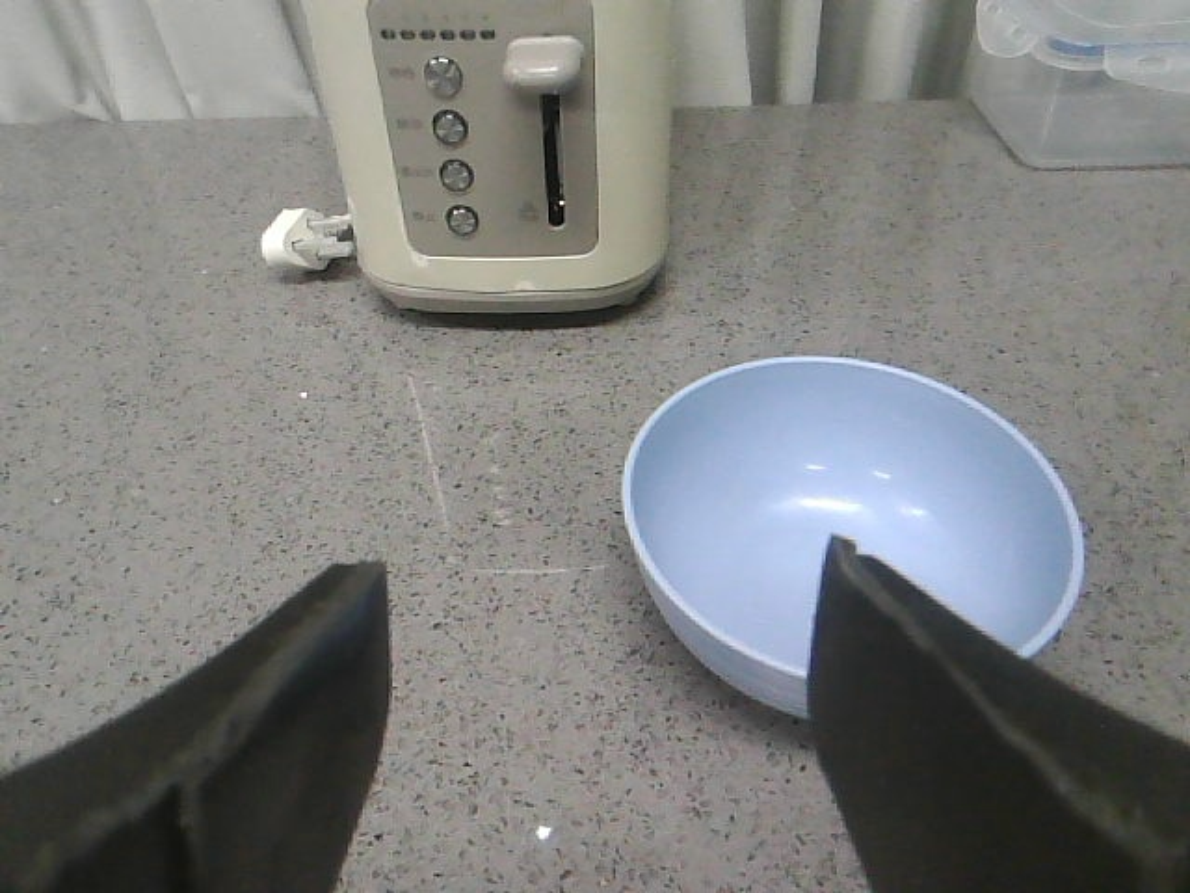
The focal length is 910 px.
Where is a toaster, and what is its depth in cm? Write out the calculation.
Pixel: (488, 147)
Edges: (337, 157), (668, 157)
Span in pixels = 668 - 337 = 331 px
Real span: about 13.8 cm
Depth = focal length * real span / span in pixels = 910 * 13.8 / 331 = 37.9 cm
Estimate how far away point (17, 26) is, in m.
0.578
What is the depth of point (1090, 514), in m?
0.342
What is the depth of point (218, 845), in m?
0.071
